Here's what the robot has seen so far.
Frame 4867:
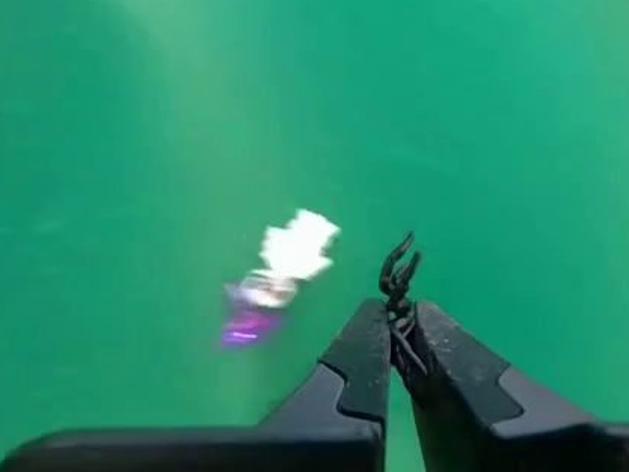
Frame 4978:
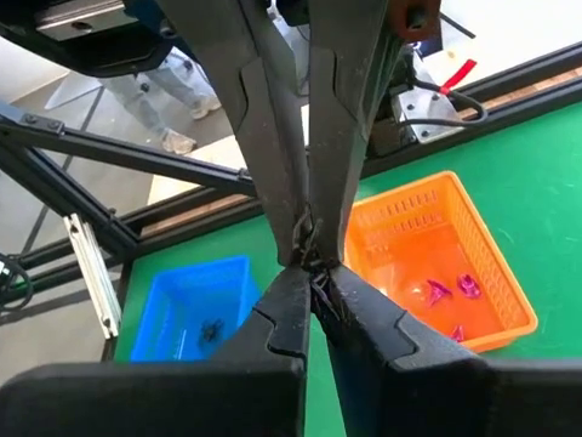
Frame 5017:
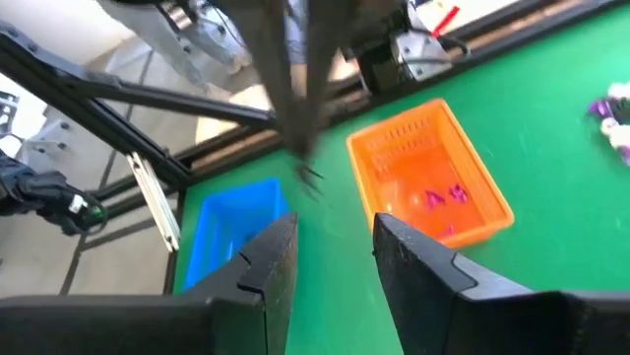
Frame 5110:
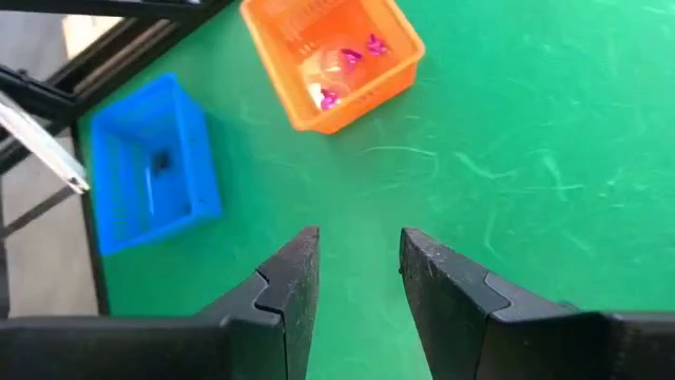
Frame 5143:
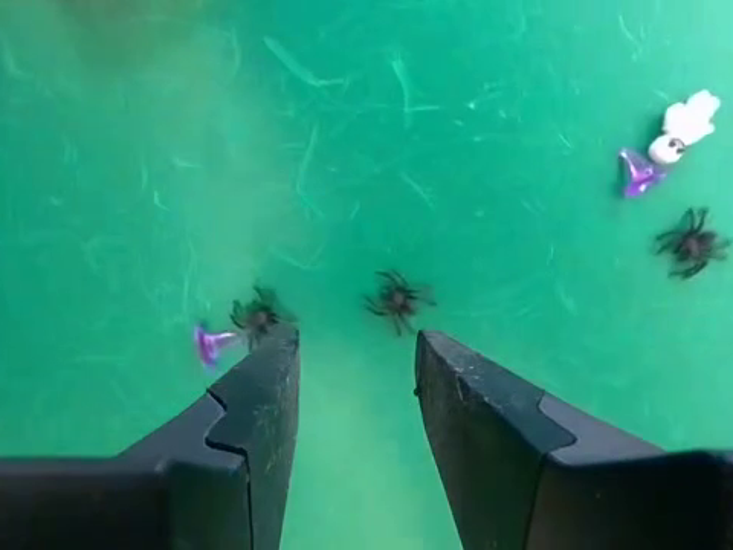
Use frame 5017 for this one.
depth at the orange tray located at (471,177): 31 cm.
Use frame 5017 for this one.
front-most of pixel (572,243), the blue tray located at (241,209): Pixel (572,243).
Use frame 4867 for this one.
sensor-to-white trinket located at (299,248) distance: 17 cm.
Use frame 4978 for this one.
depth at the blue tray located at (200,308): 43 cm.
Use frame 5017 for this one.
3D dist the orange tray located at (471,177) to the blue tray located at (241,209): 27 cm.
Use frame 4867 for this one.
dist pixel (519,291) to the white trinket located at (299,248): 8 cm.
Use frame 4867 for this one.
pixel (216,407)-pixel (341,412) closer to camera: Pixel (341,412).
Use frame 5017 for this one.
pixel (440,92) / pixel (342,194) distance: 19 cm.
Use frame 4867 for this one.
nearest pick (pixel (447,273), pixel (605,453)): Pixel (605,453).
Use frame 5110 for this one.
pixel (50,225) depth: 44 cm.
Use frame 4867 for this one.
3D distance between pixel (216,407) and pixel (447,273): 9 cm.
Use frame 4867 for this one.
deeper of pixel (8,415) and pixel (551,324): Pixel (8,415).
